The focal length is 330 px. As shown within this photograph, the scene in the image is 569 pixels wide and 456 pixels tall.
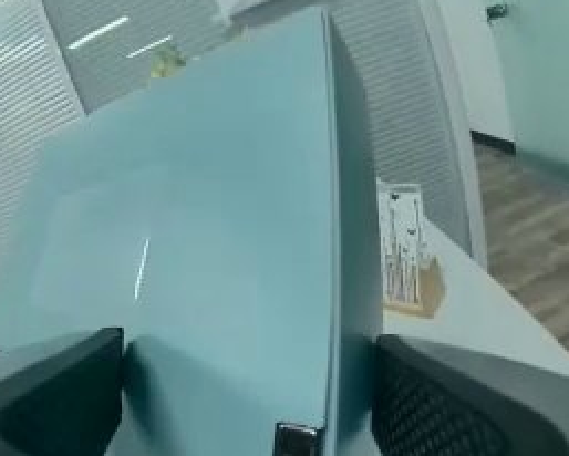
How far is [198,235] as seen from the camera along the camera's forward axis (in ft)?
0.303

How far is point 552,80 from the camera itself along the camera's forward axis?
134.1 centimetres

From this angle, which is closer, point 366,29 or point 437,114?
point 366,29

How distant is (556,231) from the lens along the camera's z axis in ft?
4.368

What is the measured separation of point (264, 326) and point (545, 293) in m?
1.441

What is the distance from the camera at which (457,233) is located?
3.645ft

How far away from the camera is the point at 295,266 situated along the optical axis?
82 mm

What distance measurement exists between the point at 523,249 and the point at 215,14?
1530mm

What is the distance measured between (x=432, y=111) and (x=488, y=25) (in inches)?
48.99

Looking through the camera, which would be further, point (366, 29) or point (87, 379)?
point (366, 29)

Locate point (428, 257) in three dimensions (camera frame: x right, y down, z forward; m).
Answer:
(0.149, 0.033, 0.340)

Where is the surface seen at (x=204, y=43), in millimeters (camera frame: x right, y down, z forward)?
(-221, -520, 836)

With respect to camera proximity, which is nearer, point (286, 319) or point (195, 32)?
point (286, 319)

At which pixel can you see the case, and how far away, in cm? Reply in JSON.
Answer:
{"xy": [211, 370], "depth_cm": 8.0}

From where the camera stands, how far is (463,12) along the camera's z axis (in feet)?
5.560

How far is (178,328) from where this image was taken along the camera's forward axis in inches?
3.41

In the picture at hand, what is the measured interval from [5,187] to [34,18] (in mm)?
615

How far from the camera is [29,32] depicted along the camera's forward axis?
0.768 m
